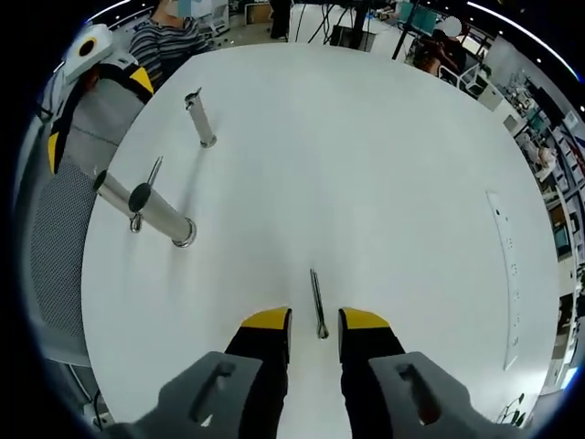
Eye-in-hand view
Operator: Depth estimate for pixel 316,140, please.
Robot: approx. 0.188 m
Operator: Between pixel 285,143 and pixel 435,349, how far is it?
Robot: approx. 0.250 m
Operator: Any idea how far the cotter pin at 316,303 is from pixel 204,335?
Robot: approx. 0.090 m
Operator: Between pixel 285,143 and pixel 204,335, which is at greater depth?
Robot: pixel 285,143
